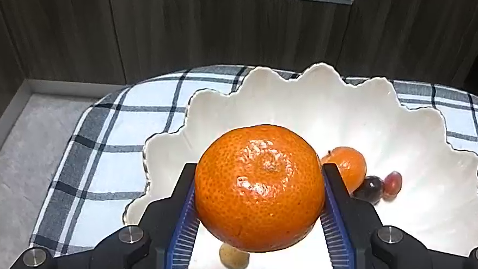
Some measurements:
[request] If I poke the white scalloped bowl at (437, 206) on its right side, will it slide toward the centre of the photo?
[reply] Yes
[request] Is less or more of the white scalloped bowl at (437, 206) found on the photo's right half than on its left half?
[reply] More
